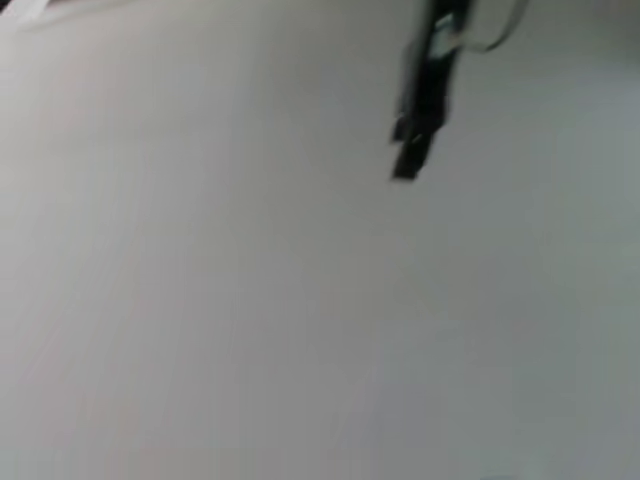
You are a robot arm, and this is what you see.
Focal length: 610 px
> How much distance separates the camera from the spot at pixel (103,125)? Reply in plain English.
Close to 59.5 centimeters.
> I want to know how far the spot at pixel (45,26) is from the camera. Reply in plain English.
Close to 65.7 centimeters.
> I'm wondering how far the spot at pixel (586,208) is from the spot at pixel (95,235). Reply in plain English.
~41.3 centimeters
